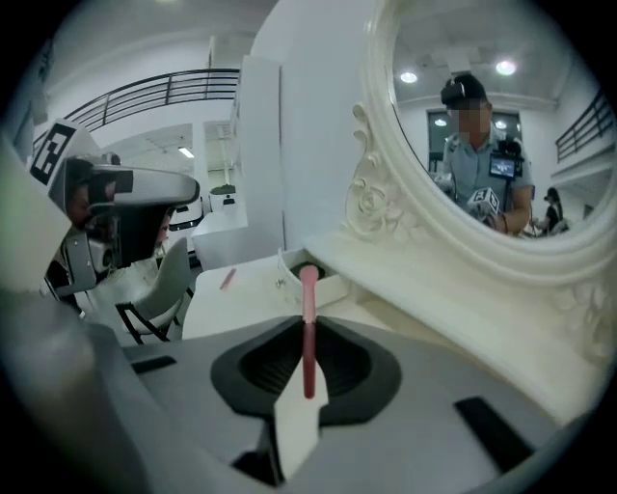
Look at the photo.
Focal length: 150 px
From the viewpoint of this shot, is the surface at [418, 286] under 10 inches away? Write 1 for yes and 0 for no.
1
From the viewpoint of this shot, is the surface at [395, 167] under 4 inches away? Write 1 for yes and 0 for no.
0
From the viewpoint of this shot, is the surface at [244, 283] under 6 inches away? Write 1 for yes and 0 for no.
0
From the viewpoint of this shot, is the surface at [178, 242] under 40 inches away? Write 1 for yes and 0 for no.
1
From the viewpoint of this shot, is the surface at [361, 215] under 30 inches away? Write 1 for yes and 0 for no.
1
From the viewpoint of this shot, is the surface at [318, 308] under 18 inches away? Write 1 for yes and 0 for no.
1
